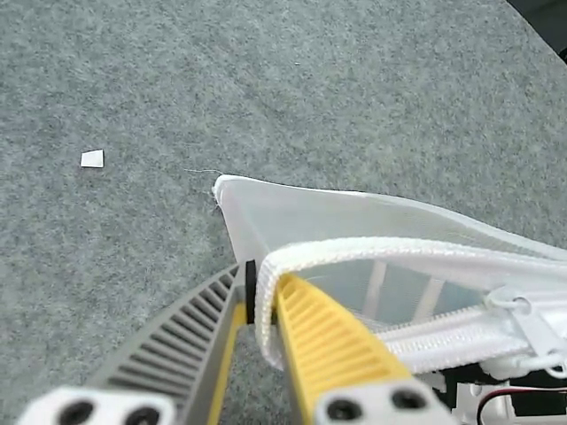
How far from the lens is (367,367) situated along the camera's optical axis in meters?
0.09

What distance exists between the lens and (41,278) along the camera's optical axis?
240mm

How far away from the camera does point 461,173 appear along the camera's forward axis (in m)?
0.32

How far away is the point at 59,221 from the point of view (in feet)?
0.81

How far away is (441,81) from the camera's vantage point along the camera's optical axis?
320 mm

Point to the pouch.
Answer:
[354,222]

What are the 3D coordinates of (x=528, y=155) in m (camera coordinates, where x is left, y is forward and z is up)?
(-0.208, 0.332, 0.043)

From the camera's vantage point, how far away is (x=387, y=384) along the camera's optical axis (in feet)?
0.26

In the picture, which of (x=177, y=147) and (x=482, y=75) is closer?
(x=177, y=147)

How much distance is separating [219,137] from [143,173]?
0.181 feet

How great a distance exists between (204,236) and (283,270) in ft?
0.49

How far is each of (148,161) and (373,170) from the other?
159 mm

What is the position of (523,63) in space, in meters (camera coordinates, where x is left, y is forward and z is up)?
(-0.210, 0.341, 0.122)

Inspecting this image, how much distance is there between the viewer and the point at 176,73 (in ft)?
0.89

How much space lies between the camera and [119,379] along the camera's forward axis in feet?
0.26

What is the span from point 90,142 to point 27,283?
9.2 centimetres

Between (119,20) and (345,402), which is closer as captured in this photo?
(345,402)

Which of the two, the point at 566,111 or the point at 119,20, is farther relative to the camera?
the point at 566,111
